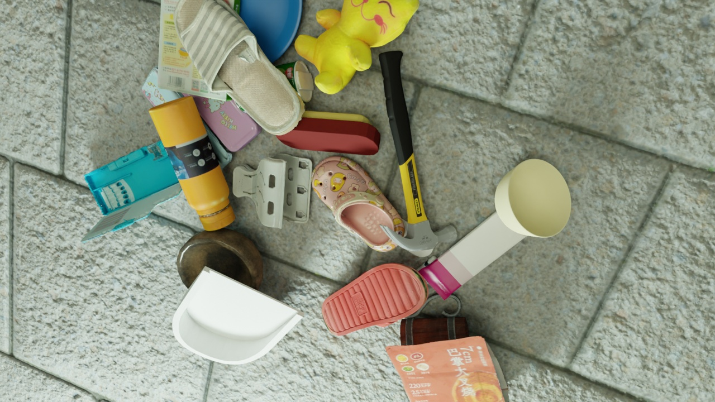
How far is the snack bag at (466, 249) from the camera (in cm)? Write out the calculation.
Edges: (430, 286), (507, 226)
True size parallel to the image plane ≈ 16.4 cm
Size in the image = √((507 - 430)² + (286 - 226)²) = 98 px
Focal length ≈ 510 px
Depth = focal length · true size / size in the image = 510 · 16.4 / 98 = 85.3 cm
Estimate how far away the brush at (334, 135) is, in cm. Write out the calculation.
Edges: (277, 136), (379, 144)
True size parallel to the image plane ≈ 16.9 cm
Size in the image = √((379 - 277)² + (144 - 136)²) = 102 px
Depth = focal length · true size / size in the image = 510 · 16.9 / 102 = 84.5 cm
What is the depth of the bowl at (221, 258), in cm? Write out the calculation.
Edges: (176, 262), (262, 262)
True size parallel to the image plane ≈ 16.4 cm
Size in the image = 262 - 176 = 86 px
Depth = focal length · true size / size in the image = 510 · 16.4 / 86 = 97.3 cm
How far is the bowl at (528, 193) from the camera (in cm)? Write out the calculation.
Edges: (533, 158), (534, 237)
True size parallel to the image plane ≈ 12.0 cm
Size in the image = √((534 - 533)² + (237 - 158)²) = 79 px
Depth = focal length · true size / size in the image = 510 · 12.0 / 79 = 77.5 cm
